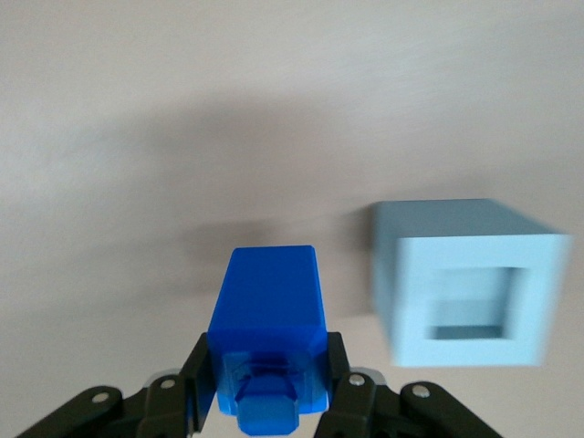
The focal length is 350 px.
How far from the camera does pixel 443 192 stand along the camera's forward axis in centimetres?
27.0

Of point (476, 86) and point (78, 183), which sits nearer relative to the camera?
point (476, 86)

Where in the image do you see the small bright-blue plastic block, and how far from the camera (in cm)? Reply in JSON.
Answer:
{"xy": [266, 324], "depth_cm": 12.9}

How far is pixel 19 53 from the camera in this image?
0.244 meters

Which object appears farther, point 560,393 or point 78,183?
point 560,393

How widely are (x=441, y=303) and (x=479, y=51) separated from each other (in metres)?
0.173

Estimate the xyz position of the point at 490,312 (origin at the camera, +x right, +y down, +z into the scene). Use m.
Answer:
(0.121, 0.058, 0.218)

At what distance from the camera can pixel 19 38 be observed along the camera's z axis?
24.1 centimetres

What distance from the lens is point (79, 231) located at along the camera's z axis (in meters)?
0.285

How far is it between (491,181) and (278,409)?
0.233 m

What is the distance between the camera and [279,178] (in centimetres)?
26.9

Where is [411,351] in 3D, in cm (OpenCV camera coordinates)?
(7.3, 8.3, 22.0)

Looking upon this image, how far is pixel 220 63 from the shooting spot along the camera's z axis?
0.244m

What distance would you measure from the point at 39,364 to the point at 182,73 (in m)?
0.298

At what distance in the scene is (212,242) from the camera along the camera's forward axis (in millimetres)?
286

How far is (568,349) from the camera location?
0.312 metres

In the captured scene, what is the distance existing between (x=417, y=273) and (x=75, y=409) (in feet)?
0.560

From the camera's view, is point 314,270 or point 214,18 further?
point 214,18
